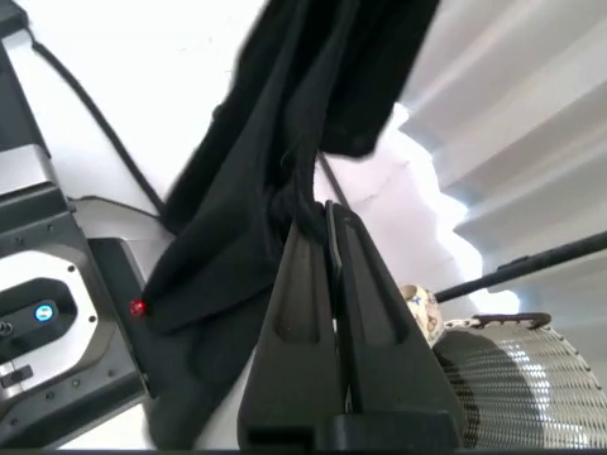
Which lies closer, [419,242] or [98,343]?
[98,343]

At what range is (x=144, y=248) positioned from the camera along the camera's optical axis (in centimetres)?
72.0

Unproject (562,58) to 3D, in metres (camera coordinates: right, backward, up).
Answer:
(0.694, -1.110, 0.454)

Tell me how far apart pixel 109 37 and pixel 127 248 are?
75.9 centimetres

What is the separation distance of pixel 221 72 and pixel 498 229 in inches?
40.22

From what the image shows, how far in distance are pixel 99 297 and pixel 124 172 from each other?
0.654 m

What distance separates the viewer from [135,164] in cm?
103.5

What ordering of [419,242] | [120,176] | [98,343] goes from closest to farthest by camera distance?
[98,343] → [120,176] → [419,242]

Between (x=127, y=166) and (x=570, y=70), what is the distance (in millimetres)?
1192

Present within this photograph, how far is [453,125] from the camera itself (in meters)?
1.420

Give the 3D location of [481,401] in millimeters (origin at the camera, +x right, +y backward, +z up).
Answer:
(435, -1013, -426)

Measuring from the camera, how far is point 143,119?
1091 millimetres

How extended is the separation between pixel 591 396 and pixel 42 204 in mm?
995

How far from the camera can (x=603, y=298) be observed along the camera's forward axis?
3.777 ft

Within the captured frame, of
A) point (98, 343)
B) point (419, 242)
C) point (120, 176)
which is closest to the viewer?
point (98, 343)

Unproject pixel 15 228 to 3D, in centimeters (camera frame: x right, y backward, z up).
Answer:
(-32.3, -44.2, -0.1)

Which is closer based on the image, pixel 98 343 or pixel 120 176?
pixel 98 343

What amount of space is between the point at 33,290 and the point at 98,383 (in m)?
0.122

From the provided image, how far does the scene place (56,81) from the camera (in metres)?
1.020

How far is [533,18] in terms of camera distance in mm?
1133

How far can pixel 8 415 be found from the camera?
0.382 metres

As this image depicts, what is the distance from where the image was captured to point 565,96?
44.26 inches
